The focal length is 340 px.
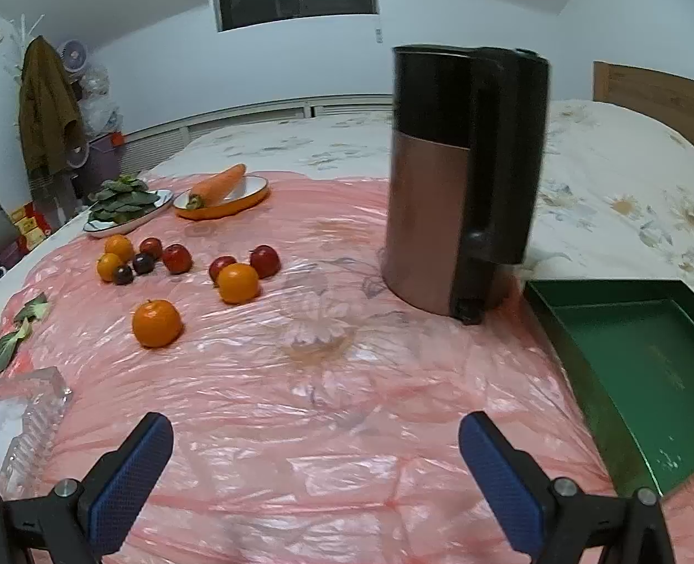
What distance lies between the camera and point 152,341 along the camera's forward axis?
0.250m

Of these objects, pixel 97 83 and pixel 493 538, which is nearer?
pixel 493 538

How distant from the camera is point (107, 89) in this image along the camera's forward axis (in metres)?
1.587

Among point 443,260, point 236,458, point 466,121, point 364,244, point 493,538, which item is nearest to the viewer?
point 493,538

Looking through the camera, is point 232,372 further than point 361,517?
Yes

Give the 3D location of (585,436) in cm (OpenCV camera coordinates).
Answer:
(16.3, 9.6, 16.9)

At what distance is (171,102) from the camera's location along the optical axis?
1748mm

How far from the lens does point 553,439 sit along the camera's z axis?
0.546 feet

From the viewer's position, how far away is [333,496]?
0.473ft

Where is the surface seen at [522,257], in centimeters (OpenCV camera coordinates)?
(12.1, -1.9, 21.1)

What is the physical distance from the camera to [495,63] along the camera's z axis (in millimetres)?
162

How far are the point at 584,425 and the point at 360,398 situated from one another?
162 millimetres

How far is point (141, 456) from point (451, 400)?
184mm

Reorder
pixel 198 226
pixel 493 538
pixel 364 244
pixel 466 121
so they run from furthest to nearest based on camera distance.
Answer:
pixel 198 226, pixel 364 244, pixel 466 121, pixel 493 538

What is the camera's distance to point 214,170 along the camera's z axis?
0.749 m

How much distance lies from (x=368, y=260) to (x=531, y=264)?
0.638 ft

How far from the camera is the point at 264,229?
0.434 m

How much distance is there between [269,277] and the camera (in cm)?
34.1

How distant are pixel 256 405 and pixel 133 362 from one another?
125 millimetres

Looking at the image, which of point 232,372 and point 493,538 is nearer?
point 493,538

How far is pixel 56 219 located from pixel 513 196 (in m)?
2.226

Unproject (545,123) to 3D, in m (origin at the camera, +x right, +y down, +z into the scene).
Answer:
(0.120, -0.097, 0.163)

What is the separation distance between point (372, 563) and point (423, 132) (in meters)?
0.280
